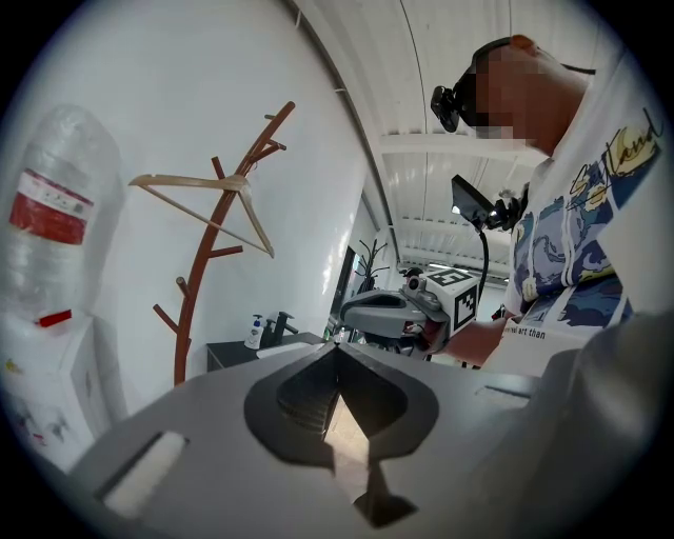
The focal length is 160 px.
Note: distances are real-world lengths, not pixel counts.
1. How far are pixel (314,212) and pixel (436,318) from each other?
~1.02 m
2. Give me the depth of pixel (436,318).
~0.17 m
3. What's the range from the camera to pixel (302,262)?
~1.03 m
